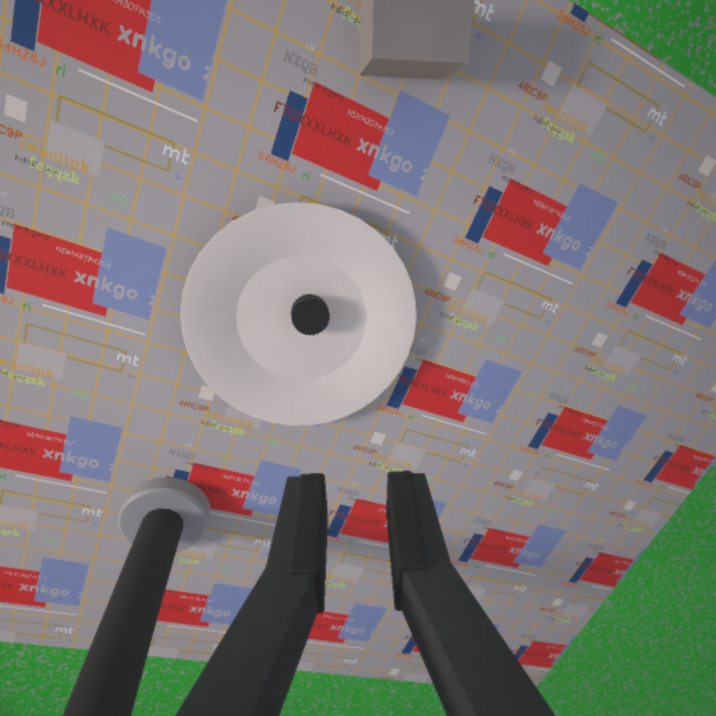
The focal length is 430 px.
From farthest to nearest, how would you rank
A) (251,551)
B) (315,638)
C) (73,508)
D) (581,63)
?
(315,638) → (251,551) → (73,508) → (581,63)

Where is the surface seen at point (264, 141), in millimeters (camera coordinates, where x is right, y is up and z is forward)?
(-76, 175, 351)

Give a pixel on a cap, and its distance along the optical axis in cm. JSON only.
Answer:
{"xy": [310, 315], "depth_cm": 39.2}

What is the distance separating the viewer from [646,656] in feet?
6.656

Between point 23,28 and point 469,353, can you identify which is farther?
point 469,353

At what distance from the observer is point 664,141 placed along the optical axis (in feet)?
1.308

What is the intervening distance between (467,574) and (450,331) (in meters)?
0.358

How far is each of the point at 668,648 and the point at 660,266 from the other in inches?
95.86

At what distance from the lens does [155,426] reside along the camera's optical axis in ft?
1.428

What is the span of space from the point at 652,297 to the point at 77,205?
1.821 ft

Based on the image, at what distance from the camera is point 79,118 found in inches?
12.86

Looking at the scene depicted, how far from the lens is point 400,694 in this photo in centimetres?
186.0

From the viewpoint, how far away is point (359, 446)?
0.482m

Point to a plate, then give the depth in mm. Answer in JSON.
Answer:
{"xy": [260, 299], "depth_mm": 397}

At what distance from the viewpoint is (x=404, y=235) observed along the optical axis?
0.397 m

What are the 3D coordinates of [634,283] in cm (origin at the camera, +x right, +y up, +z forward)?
(28.9, 7.8, 45.2)

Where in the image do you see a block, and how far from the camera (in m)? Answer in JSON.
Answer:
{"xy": [414, 37], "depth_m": 0.289}

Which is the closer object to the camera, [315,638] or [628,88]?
[628,88]

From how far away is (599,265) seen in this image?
0.438 meters

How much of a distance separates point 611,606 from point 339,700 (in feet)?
3.980
